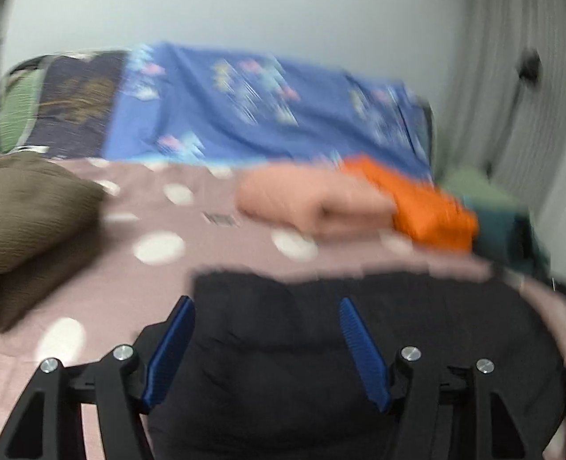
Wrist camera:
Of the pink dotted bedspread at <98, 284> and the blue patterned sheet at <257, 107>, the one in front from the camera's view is the pink dotted bedspread.
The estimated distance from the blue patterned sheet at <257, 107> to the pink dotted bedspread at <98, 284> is 92.5 centimetres.
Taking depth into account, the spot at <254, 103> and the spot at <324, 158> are 36.4 centimetres apart.
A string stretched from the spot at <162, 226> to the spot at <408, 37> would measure 161.2 centimetres.
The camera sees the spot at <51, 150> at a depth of 74.8 centimetres.
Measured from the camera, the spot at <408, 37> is 114.9 centimetres away.
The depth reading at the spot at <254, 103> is 99.9 centimetres.
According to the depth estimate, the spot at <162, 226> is 40.2 centimetres from the camera.
